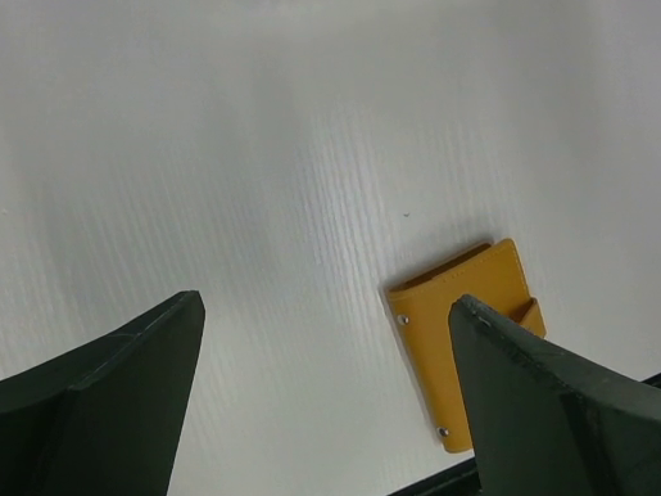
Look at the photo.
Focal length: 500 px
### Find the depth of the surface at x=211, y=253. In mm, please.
roughly 244 mm

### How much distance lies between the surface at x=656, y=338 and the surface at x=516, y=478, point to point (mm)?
roughly 313 mm

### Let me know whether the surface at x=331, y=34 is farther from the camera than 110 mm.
yes

